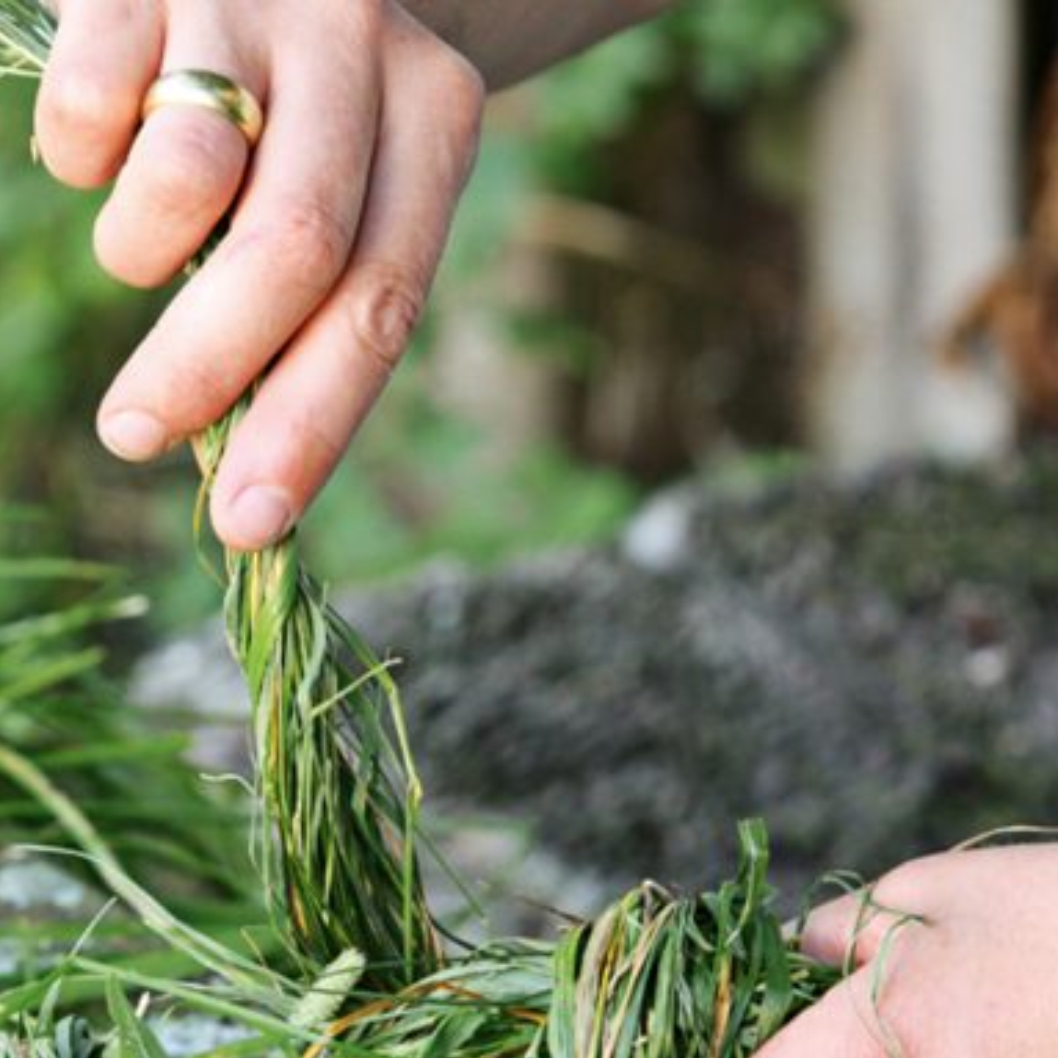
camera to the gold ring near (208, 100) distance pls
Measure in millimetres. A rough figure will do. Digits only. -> 650
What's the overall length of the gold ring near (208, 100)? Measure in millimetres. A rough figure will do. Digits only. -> 20
